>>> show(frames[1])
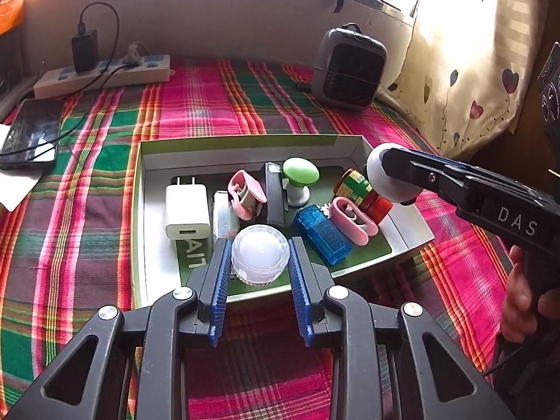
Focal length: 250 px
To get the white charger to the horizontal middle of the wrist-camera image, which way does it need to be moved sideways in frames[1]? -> right
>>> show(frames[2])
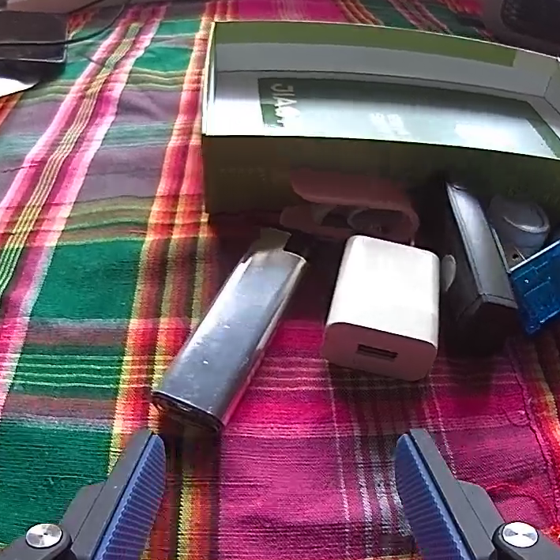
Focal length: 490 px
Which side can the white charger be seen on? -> right
